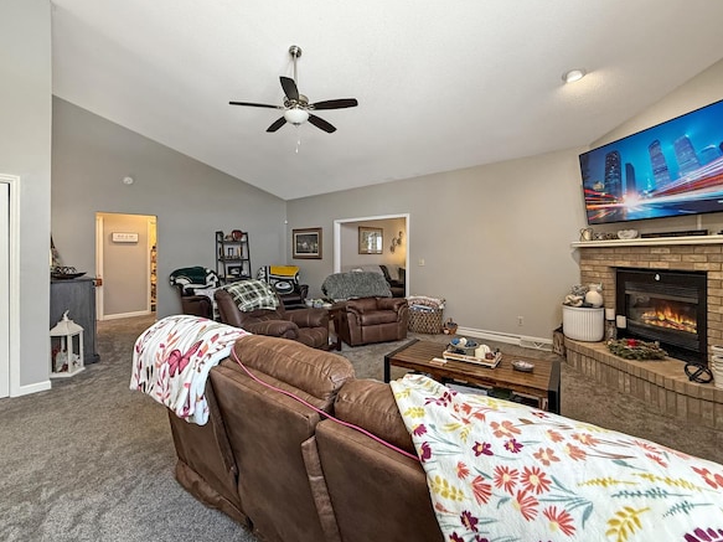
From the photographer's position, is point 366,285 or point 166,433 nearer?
point 166,433

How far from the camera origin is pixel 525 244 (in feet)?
15.0

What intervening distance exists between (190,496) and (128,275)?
21.2 ft

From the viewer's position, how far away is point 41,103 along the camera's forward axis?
2935mm

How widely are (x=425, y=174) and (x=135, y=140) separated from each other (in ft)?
16.0

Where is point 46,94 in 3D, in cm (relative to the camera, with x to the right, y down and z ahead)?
(-289, -162, 297)

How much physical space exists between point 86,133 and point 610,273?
738cm

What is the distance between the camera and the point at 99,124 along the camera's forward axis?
202 inches

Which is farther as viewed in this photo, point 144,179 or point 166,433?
point 144,179

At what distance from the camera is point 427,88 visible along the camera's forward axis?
346 centimetres

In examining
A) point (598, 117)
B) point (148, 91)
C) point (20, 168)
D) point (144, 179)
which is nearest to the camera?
point (20, 168)

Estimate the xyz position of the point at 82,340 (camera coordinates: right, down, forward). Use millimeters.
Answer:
(-3071, 761, 3555)

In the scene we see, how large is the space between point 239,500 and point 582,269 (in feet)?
14.0

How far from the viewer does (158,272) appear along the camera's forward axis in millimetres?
5843

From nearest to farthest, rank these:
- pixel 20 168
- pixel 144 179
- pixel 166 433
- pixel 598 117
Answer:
pixel 166 433, pixel 20 168, pixel 598 117, pixel 144 179

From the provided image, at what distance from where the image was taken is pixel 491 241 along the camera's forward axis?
486 centimetres

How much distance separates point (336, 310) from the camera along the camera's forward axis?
4492 millimetres

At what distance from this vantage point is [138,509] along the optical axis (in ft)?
5.21

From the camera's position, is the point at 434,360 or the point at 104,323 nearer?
the point at 434,360

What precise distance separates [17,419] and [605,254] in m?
5.57

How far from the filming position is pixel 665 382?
2.73 metres

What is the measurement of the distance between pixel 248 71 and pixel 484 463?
401 cm

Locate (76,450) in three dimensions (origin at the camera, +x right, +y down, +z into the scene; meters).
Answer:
(-1.80, 1.13, 2.03)
